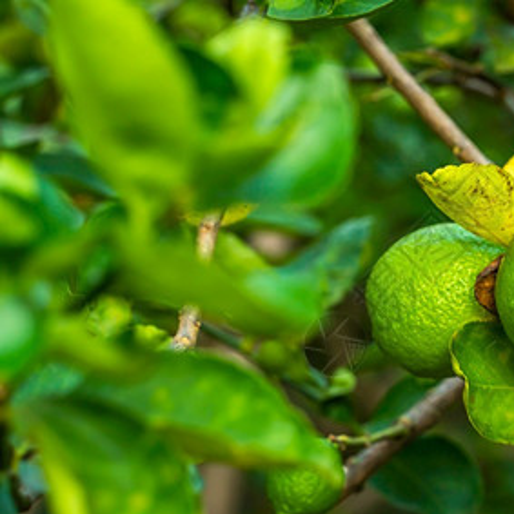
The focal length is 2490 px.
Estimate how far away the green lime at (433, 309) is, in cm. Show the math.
Opposite edges: (438, 224), (438, 378)
Physical size ≈ 4.7 cm
Size in the image = 378 - 224 = 154 px
Depth = focal length × physical size / size in the image = 2490 × 4.7 / 154 = 76.0 cm
